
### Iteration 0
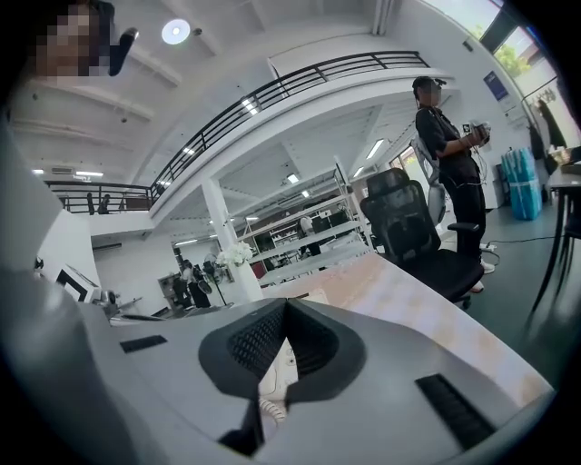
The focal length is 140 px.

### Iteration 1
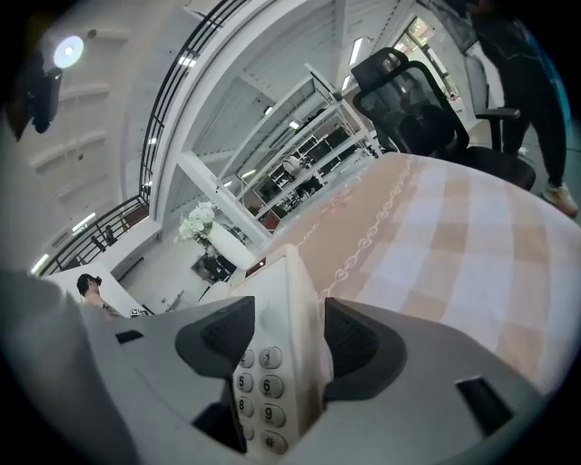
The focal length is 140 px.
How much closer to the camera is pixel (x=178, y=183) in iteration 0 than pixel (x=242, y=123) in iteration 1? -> 40 cm.
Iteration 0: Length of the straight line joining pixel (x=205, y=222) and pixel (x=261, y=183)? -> Approximately 231 cm.
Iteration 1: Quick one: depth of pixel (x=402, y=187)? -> Approximately 17 cm.
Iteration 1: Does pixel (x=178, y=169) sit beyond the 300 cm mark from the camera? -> No.
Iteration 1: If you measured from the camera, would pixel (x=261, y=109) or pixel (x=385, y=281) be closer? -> Pixel (x=385, y=281).
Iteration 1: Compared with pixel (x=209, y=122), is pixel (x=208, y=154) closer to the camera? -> No.
